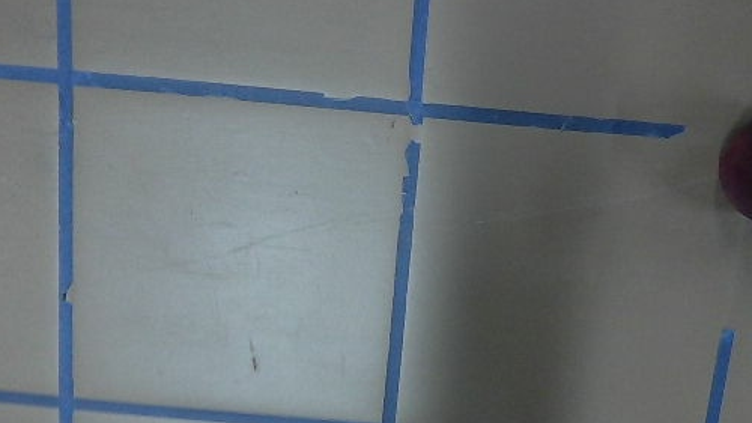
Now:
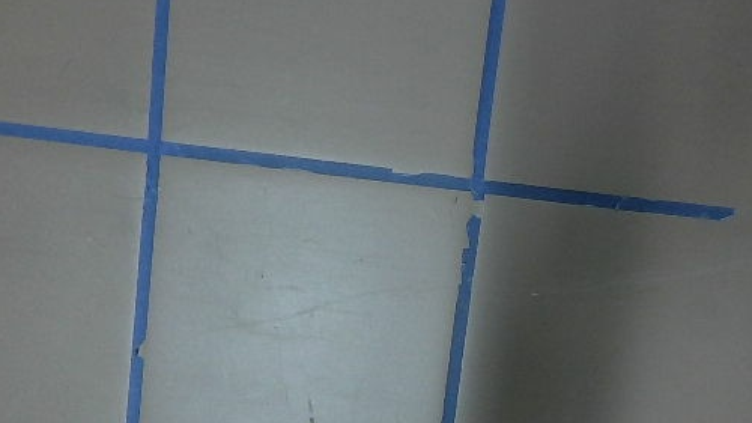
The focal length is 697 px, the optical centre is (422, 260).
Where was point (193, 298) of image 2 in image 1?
[120, 239]
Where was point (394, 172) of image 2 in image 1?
[326, 97]
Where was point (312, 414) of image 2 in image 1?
[253, 354]
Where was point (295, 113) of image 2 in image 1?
[216, 35]
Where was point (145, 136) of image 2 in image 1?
[54, 65]
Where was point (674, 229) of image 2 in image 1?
[622, 149]
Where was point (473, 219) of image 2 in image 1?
[411, 144]
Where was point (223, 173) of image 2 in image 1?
[142, 103]
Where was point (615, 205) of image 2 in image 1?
[561, 125]
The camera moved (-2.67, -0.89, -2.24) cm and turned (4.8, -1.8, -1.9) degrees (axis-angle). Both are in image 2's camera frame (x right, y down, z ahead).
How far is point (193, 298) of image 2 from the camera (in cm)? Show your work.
Same point in image 1: (120, 239)
Lens distortion: small
Corrected for the turn = (120, 239) rotated by (-4.8, 1.8, 1.9) degrees = (145, 288)
Parallax in x = 145 - 193 = -48 px
Pixels from centre = 145 - 422 = -277 px
Depth = (focal length * move right - pixels from centre * move ahead) / parallax = (697 * (-2.67) - (-277) * (-2.24)) / (-48) = (-1860.99 - 620.48) / (-48) = -2481.47 / (-48) = 51.7 cm
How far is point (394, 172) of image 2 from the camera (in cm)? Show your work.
Same point in image 1: (326, 97)
Lens distortion: small
Corrected for the turn = (326, 97) rotated by (-4.8, 1.8, 1.9) degrees = (354, 155)
Parallax in x = 354 - 394 = -40 px
Pixels from centre = 354 - 422 = -68 px
Depth = (focal length * move right - pixels from centre * move ahead) / parallax = (697 * (-2.67) - (-68) * (-2.24)) / (-40) = (-1860.99 - 152.32) / (-40) = -2013.31 / (-40) = 50.3 cm
